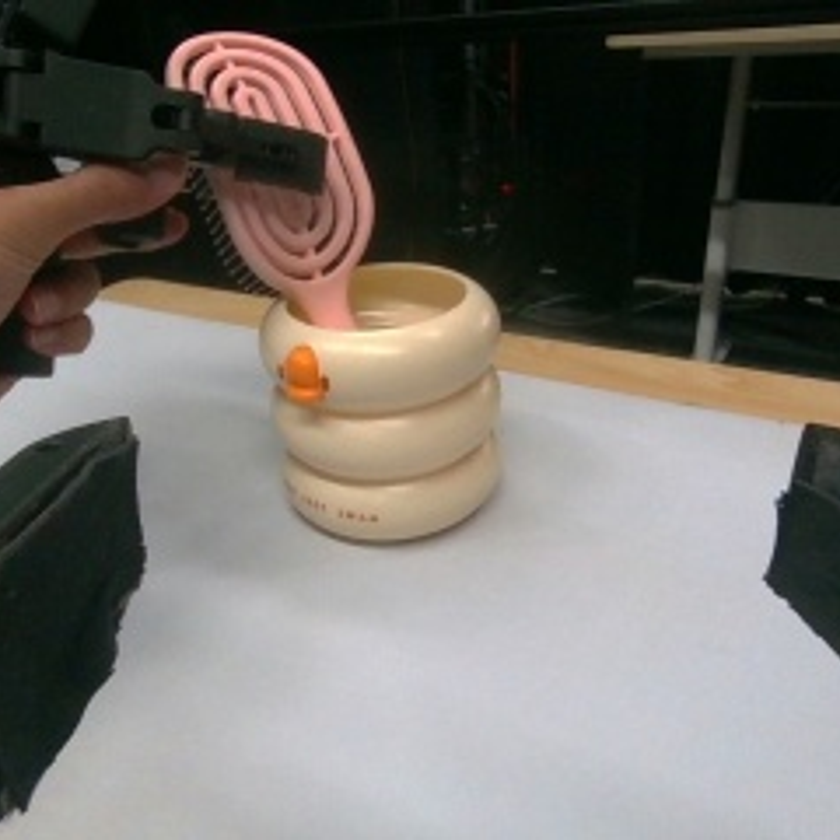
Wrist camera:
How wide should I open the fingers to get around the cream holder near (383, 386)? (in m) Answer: 0.094 m.
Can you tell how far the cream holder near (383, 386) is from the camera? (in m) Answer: 0.290 m.
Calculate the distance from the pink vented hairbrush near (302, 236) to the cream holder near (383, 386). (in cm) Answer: 7.4 cm.
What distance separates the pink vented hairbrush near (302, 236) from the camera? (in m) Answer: 0.313 m.
